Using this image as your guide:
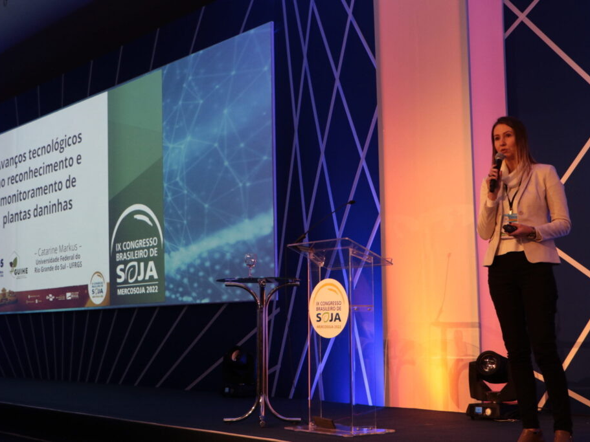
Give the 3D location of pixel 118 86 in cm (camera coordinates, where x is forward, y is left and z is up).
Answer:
(648, 164, 125)

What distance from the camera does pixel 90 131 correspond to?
6.66 m

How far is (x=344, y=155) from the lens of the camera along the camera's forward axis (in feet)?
15.6

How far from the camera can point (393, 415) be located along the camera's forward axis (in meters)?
3.79

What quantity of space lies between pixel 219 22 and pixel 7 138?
11.1 feet

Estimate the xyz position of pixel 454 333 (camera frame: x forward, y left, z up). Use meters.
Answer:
(4.02, -0.92, -0.65)

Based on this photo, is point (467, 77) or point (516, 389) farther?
point (467, 77)

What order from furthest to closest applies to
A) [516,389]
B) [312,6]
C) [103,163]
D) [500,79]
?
[103,163], [312,6], [500,79], [516,389]

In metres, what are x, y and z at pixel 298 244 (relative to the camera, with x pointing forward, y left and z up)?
(3.20, -0.01, -0.11)

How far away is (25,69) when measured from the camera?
7.70 m

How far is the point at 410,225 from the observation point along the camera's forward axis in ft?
14.1

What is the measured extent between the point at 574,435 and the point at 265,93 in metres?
3.26

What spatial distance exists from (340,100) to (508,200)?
7.86 ft

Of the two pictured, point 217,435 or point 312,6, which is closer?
point 217,435

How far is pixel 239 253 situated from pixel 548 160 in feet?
7.73

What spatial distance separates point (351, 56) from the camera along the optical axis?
4.77 metres

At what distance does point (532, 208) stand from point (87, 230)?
16.2ft

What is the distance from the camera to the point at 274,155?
513 cm

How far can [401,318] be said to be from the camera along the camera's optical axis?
14.1ft

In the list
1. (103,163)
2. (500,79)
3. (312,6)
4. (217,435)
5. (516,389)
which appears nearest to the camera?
(516,389)

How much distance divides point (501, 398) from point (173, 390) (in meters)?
2.95

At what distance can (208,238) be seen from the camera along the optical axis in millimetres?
5492

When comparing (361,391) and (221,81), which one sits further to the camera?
(221,81)
